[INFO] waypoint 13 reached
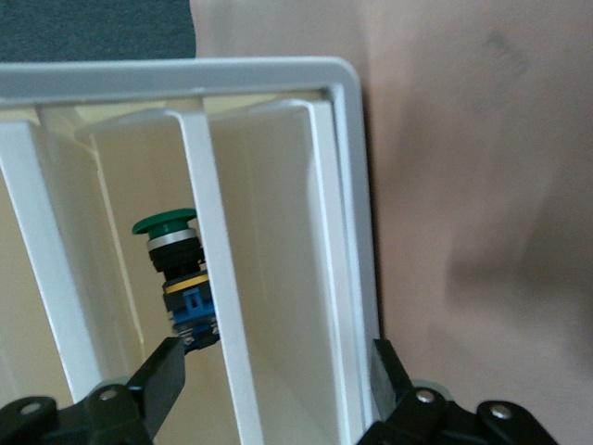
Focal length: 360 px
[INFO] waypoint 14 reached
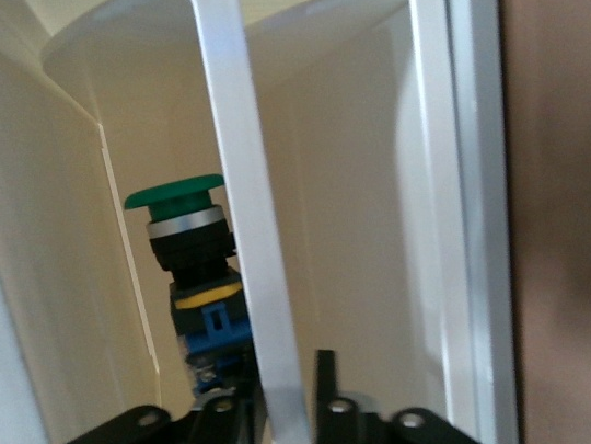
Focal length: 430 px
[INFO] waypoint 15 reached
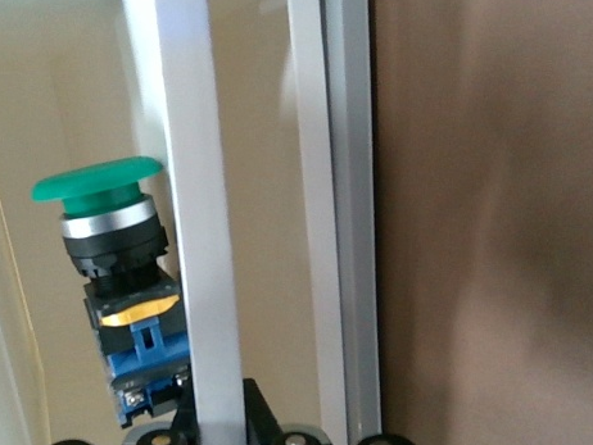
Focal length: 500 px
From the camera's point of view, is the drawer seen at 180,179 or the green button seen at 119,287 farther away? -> the green button
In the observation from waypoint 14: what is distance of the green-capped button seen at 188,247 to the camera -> 14.1 cm
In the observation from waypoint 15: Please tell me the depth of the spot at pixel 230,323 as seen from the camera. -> 12.3 cm
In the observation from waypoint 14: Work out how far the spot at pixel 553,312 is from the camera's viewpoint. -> 13.6 cm
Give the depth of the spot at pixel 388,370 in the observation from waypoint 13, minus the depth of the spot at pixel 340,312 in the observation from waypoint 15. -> -8.3 cm
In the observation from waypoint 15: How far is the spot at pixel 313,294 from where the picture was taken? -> 20.1 cm
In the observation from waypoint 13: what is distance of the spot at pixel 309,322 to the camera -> 25.7 cm
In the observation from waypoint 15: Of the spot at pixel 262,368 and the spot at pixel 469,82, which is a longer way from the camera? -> the spot at pixel 262,368
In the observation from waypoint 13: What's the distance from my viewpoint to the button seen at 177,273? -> 19.6 cm
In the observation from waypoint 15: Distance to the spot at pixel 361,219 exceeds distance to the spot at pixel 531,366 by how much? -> 4.7 cm
